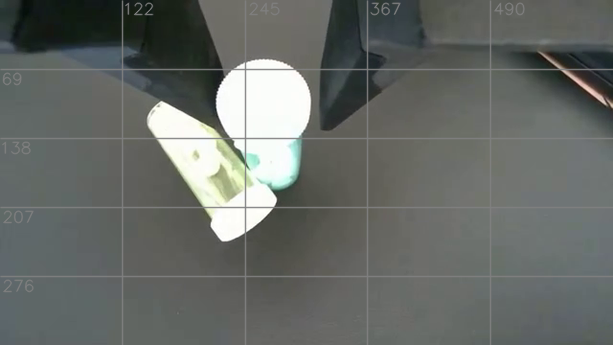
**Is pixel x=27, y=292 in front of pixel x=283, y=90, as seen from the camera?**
no

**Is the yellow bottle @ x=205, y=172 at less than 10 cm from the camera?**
no

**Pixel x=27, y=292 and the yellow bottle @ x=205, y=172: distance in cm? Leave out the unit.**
9.0

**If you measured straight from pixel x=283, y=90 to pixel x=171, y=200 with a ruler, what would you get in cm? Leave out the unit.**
8.7

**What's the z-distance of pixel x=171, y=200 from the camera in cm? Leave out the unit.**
13.9

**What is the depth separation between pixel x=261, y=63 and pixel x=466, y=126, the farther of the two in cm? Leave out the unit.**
6.9

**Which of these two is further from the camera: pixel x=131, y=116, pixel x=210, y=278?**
pixel x=131, y=116

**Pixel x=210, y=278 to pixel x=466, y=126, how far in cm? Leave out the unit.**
13.8

